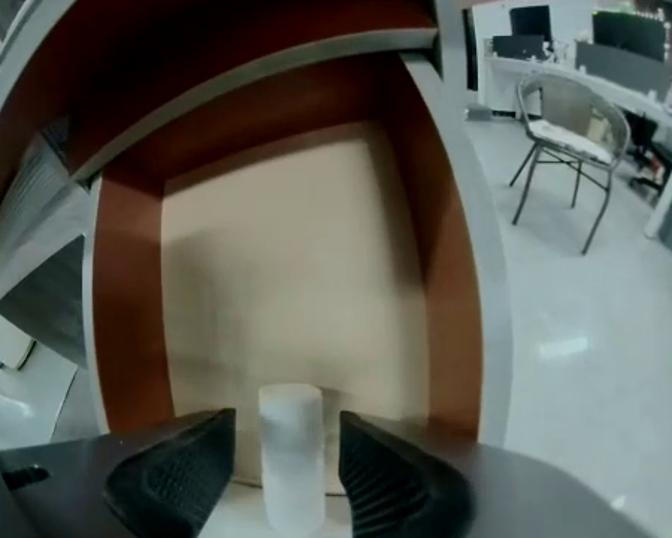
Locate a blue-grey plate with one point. Not in view
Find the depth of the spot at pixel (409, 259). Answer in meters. 0.121 m
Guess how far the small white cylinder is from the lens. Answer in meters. 0.077 m
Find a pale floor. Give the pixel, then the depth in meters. (296, 287), 0.118 m
